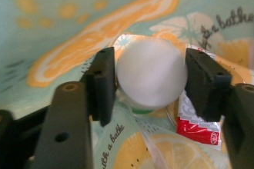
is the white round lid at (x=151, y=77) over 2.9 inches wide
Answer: No.
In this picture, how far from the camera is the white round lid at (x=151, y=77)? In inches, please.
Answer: 3.9 inches.
